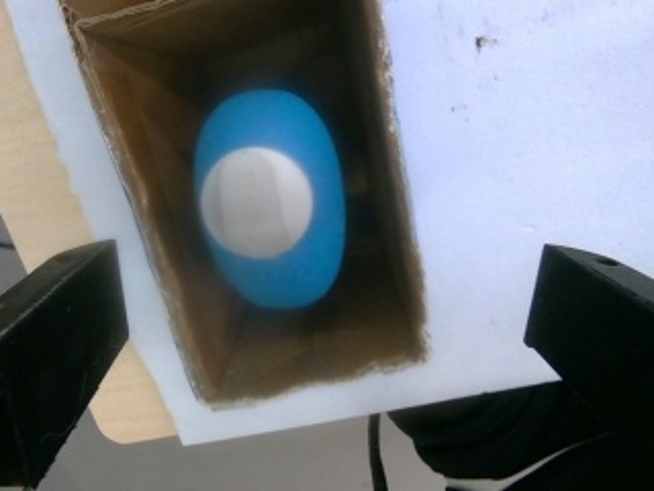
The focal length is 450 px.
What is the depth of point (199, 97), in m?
0.271
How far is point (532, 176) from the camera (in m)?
0.301
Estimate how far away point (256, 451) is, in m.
1.166
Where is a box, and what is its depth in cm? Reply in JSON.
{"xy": [293, 48], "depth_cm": 28.9}
